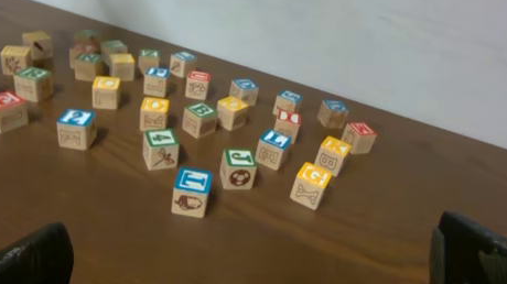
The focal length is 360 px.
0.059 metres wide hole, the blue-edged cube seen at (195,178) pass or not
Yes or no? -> yes
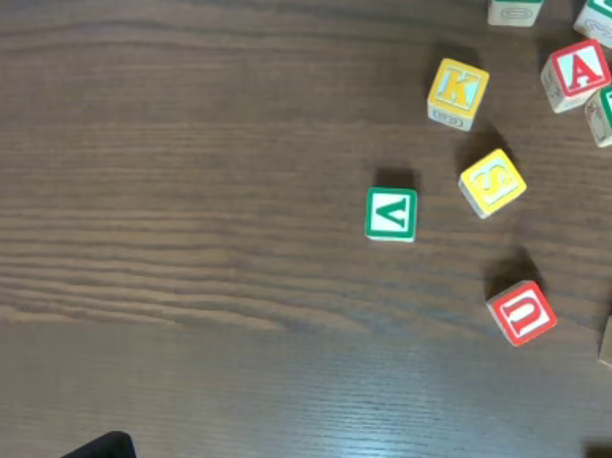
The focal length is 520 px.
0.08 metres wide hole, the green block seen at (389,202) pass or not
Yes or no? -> yes
